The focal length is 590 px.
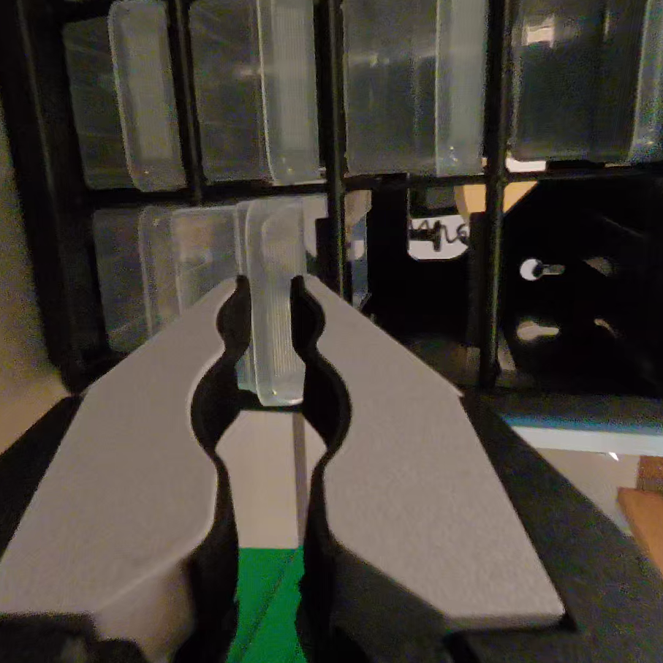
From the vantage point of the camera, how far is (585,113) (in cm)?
16.6

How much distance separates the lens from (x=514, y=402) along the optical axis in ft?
0.592

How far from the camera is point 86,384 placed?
0.205 meters

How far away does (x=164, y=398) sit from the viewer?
9.1cm

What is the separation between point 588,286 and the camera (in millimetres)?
203

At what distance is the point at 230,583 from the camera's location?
3.04 inches

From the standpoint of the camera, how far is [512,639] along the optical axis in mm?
63

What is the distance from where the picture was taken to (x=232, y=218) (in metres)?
0.160
